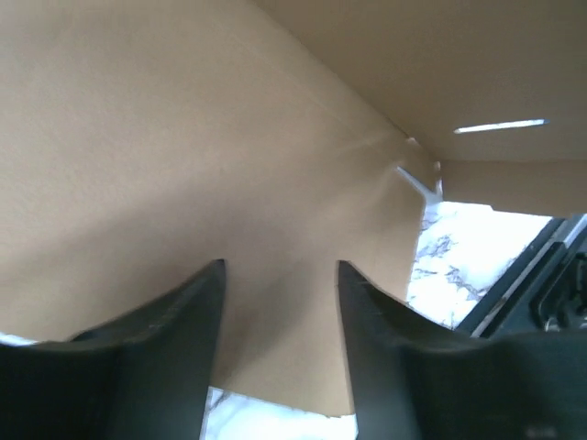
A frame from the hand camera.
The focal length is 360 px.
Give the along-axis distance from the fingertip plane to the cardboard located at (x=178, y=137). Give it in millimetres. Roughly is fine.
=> 56 millimetres.
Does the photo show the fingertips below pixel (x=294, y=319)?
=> No.
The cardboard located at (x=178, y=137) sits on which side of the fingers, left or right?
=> Left.
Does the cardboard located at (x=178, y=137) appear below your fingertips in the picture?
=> No.
